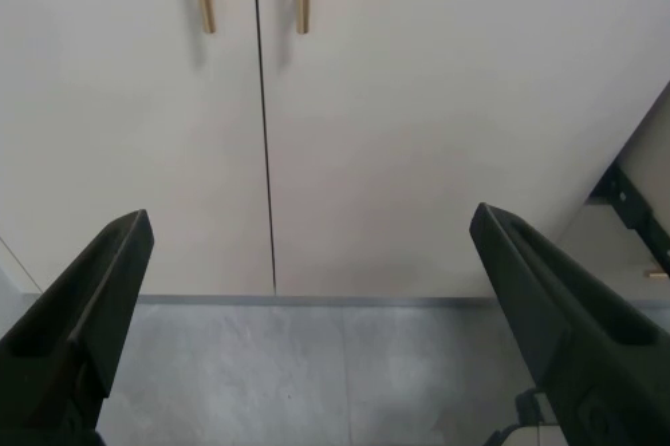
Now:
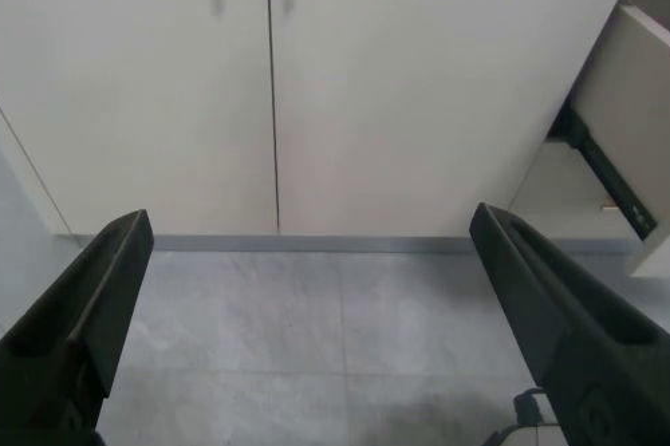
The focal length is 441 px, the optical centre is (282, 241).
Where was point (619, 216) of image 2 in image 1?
[667, 281]
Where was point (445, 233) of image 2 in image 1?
[464, 293]
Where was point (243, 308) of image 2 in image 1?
[236, 375]
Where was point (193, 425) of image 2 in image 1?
out of view
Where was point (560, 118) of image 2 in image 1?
[607, 178]
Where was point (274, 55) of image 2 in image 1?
[266, 114]
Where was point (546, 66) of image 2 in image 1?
[594, 125]
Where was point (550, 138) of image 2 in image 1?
[592, 199]
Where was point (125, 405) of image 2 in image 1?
out of view
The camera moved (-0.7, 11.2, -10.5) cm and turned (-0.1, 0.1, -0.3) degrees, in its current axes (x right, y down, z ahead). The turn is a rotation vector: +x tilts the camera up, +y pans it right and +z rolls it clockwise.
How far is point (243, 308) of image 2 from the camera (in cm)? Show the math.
Match in image 1: (236, 375)
Lens distortion: small
Corrected for the turn = (236, 375) rotated by (0.1, -0.1, 0.3) degrees = (235, 374)
Shift in y = 374 - 308 = 66 px
Pixels from centre = 374 - 241 = 133 px
Depth = (focal length · move down - pixels from centre · move ahead) / shift = (441 · 11.2 - 133 · (-10.5)) / 66 = (4939.2 - (-1396.5)) / 66 = 6335.7 / 66 = 96.0 cm
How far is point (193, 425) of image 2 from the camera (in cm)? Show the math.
Match in image 1: out of view, so can't triangulate
Depth by eye ≈ 80.1 cm
